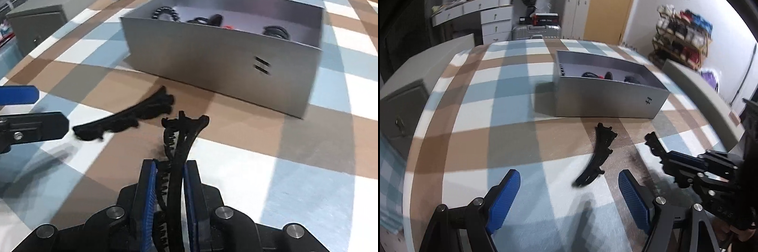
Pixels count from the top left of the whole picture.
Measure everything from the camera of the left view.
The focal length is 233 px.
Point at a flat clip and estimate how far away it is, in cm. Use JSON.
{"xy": [126, 122], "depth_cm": 19.0}
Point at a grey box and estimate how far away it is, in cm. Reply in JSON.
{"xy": [220, 68], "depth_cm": 18.3}
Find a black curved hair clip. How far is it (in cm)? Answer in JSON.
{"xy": [179, 158], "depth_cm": 12.1}
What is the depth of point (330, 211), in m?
0.109
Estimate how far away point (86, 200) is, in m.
0.147
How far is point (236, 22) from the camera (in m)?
0.244
